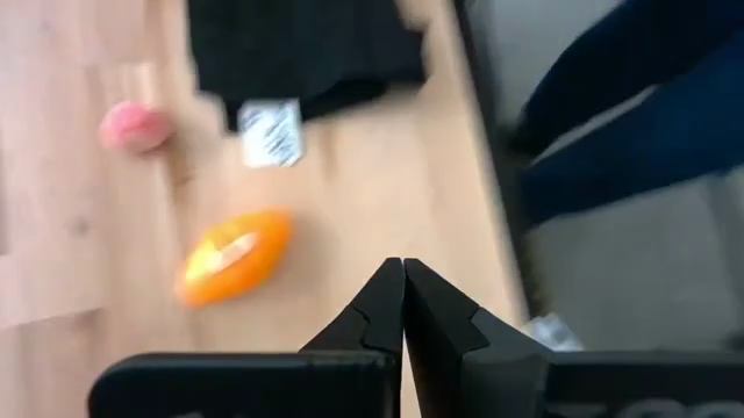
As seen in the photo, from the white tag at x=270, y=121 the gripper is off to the right.
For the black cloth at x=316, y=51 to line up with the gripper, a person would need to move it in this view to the right.
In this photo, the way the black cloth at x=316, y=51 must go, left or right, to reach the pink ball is left.
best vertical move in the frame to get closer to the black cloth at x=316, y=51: up
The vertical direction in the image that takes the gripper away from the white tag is down.
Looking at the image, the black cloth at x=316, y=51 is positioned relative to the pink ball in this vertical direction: up.
